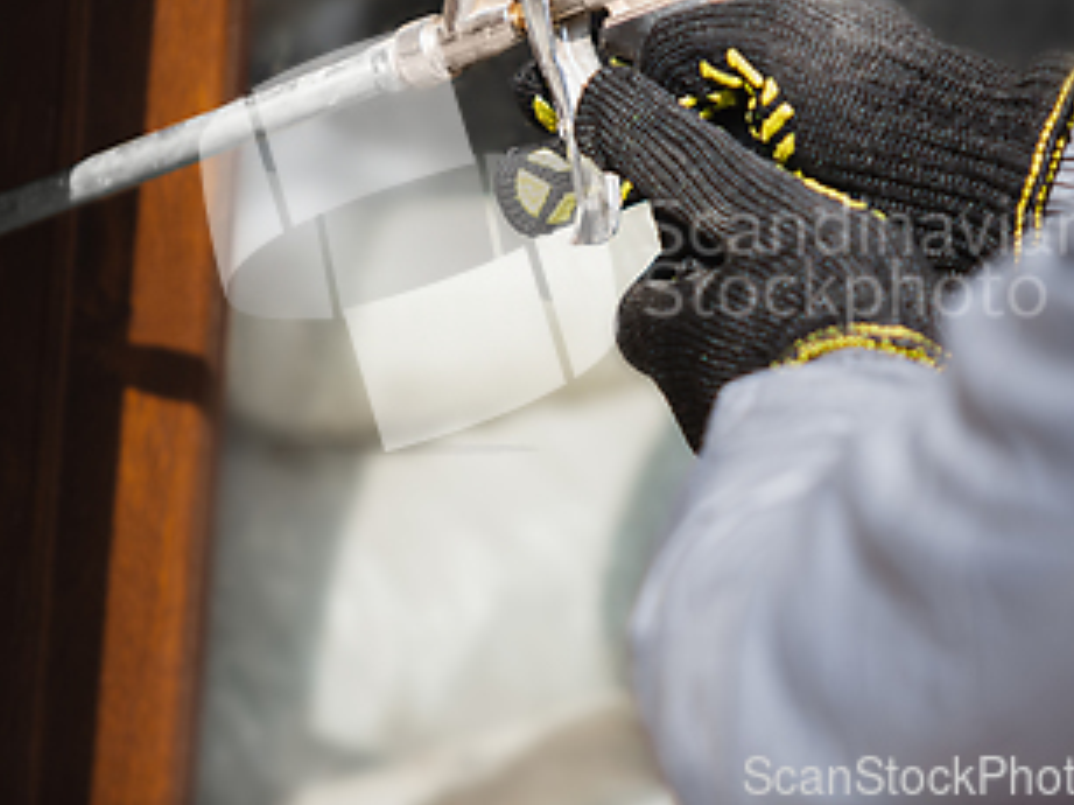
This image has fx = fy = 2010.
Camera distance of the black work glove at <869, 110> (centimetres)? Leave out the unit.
65.8
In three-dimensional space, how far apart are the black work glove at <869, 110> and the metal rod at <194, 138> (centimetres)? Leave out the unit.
25.7
